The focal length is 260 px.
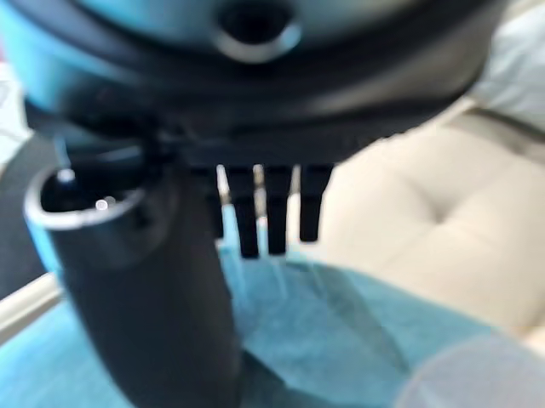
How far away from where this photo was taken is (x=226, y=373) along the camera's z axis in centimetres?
7.8

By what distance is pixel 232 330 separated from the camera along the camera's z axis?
7.9 cm

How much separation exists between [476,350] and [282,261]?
124 mm

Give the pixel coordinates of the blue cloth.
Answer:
[324, 331]

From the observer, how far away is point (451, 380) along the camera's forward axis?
0.455ft

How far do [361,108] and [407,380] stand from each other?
0.505ft

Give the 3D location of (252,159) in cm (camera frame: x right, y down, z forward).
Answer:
(-0.5, -1.3, 6.3)

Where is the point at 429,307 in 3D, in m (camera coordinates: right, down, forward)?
(0.100, 0.060, 0.162)

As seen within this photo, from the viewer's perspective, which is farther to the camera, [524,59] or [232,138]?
[524,59]

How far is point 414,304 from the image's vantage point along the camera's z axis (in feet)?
0.530

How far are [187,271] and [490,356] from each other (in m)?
0.181

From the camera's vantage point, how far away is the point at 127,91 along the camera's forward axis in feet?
0.145

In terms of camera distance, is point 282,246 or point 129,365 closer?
point 129,365

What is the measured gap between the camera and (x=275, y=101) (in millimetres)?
47

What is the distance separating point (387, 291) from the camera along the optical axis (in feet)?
0.569

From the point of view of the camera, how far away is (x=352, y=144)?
6.1cm

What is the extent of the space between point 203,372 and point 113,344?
0.025 meters

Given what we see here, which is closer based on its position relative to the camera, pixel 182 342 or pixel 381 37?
pixel 381 37
